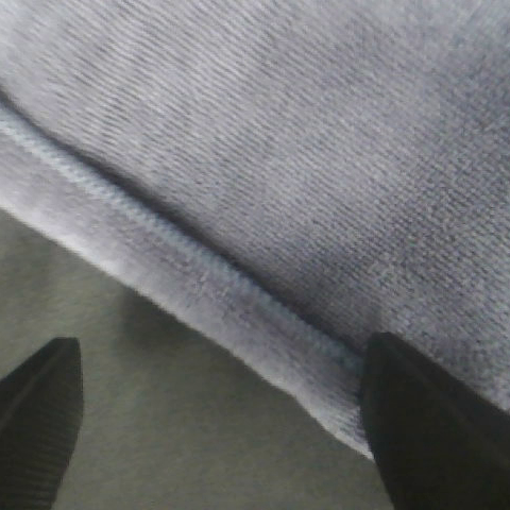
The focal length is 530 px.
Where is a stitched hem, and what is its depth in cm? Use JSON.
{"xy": [198, 254], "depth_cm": 12.9}
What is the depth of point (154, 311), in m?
0.143
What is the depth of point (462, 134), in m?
0.115
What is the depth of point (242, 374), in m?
0.145
